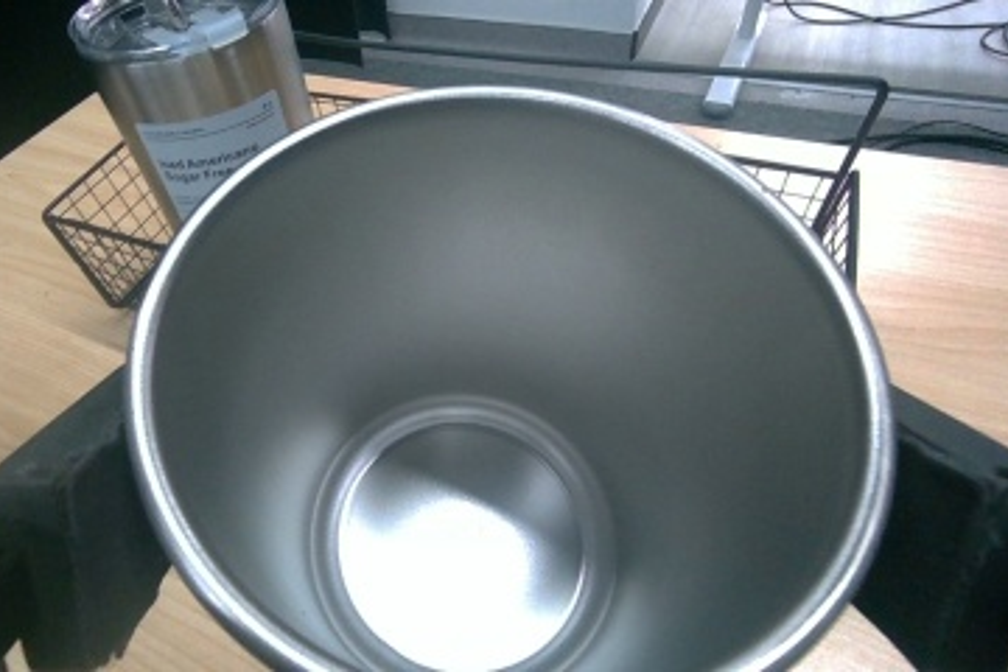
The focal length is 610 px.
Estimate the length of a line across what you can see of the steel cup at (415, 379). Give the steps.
Actual size ≈ 8.2 cm
Edge pixels: (127, 379), (886, 379)
Size in the image = 886 - 127 = 759 px
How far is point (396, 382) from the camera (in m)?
0.112
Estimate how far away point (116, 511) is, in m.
0.066
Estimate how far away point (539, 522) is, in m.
0.108
